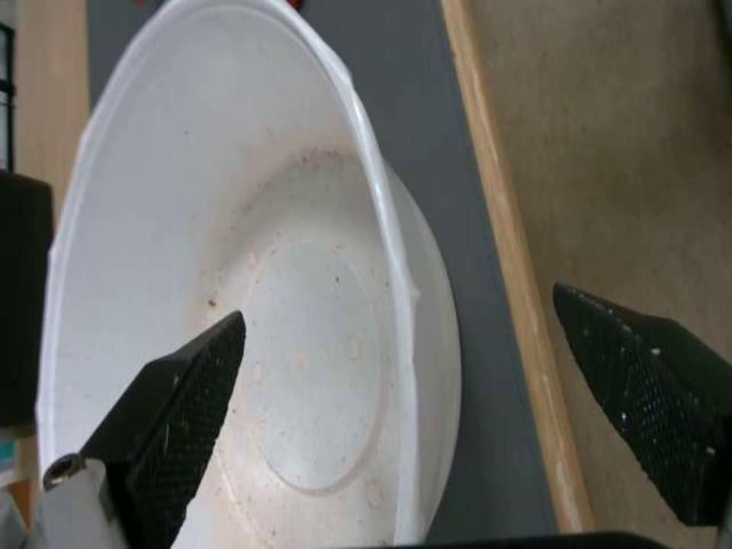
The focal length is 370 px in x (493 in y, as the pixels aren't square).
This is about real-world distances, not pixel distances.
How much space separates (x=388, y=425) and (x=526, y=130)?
32.03 inches

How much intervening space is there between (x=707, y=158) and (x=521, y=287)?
80.0 cm

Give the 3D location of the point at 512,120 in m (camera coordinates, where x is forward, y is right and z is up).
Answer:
(0.888, 0.349, 0.276)

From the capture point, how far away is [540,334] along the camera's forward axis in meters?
0.181

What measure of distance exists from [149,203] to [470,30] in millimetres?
217

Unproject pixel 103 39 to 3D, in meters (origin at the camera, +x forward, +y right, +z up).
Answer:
(0.398, -0.282, 0.190)

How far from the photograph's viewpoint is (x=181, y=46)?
0.205 meters

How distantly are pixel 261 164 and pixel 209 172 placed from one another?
0.037 meters

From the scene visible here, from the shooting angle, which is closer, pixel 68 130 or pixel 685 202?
pixel 68 130

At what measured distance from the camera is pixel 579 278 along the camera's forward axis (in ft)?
2.616

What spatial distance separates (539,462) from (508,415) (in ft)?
0.066

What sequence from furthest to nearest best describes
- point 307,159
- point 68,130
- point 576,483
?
1. point 68,130
2. point 307,159
3. point 576,483

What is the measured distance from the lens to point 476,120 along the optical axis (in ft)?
0.639

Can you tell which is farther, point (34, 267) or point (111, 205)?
point (34, 267)

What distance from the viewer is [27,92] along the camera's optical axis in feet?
1.647

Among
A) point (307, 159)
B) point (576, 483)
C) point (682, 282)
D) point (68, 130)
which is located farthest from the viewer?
point (682, 282)

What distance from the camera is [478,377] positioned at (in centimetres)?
18.9

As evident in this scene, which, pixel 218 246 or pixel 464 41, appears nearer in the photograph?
pixel 464 41

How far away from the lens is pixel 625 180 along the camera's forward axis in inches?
30.35

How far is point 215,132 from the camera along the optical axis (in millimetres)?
237

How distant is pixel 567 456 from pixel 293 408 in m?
0.161

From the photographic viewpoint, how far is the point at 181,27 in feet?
0.652

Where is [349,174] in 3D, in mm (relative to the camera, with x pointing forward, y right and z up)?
(221, -10, 45)
